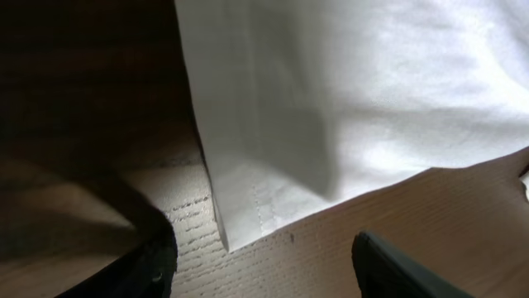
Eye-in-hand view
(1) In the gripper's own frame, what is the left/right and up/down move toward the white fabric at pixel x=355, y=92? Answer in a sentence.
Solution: The in-plane displacement between the gripper axis and the white fabric at pixel x=355, y=92 amounts to 3.3cm right and 4.8cm up.
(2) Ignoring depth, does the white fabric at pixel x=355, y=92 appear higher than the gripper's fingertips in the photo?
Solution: Yes.
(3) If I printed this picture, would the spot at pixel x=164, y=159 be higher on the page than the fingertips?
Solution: Yes.
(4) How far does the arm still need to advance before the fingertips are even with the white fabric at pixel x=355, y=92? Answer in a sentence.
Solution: Projected onto the approach axis, the distance from the fingertips to the white fabric at pixel x=355, y=92 comes to 2.6cm.
